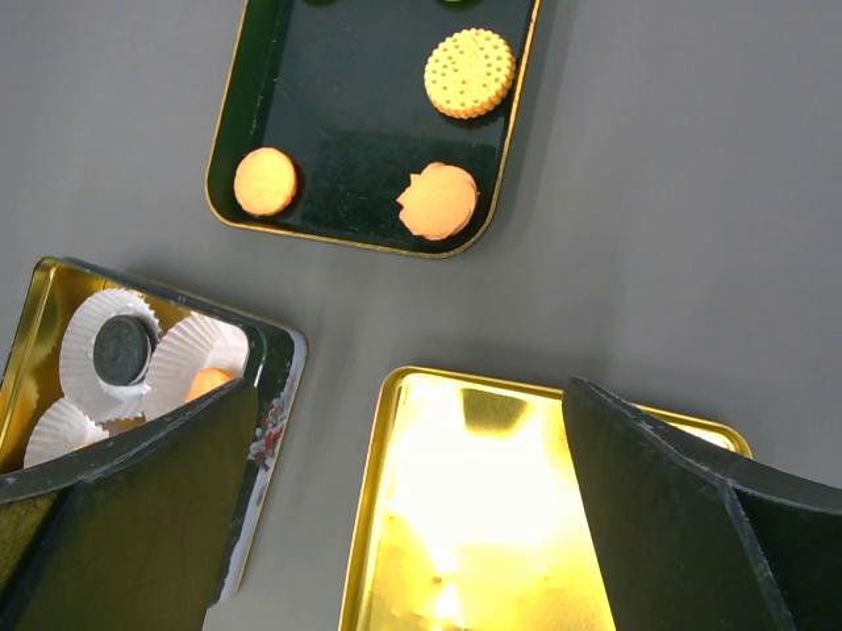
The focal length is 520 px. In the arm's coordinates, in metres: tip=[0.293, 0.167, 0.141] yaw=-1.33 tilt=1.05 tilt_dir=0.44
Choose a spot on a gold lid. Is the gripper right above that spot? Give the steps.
Gold lid: at (526, 500)
Spot straight below the gripper: (491, 393)
Error right in the image ~ 0.017 m
Error up in the image ~ -0.054 m
Image right, in the arm's axes = (cos(yaw), sin(yaw)) = (cos(-1.33), sin(-1.33)) = (0.238, -0.971)
Image up, in the arm's axes = (-sin(yaw), cos(yaw)) = (0.971, 0.238)
Move = error right * image right + error up * image up = 0.017 * (0.238, -0.971) + (-0.054) * (0.971, 0.238) = (-0.048, -0.029) m
New position = tip + move = (0.293, 0.167) + (-0.048, -0.029) = (0.245, 0.138) m
Length of the move = sqrt((-0.048)**2 + (-0.029)**2) = 0.056 m
Lined up (within 0.02 m)? 0.056 >= 0.02, so no
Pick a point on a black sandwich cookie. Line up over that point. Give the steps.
Black sandwich cookie: at (121, 349)
Spot straight below the gripper: (491, 393)
Error right in the image ~ -0.237 m
Error up in the image ~ 0.026 m
Image right, in the arm's axes = (cos(yaw), sin(yaw)) = (cos(-1.33), sin(-1.33)) = (0.238, -0.971)
Image up, in the arm's axes = (-sin(yaw), cos(yaw)) = (0.971, 0.238)
Move = error right * image right + error up * image up = -0.237 * (0.238, -0.971) + 0.026 * (0.971, 0.238) = (-0.031, 0.236) m
New position = tip + move = (0.293, 0.167) + (-0.031, 0.236) = (0.262, 0.403) m
Length of the move = sqrt((-0.031)**2 + 0.236**2) = 0.238 m
Lined up to begin with (within 0.02 m)? 0.238 >= 0.02, so no
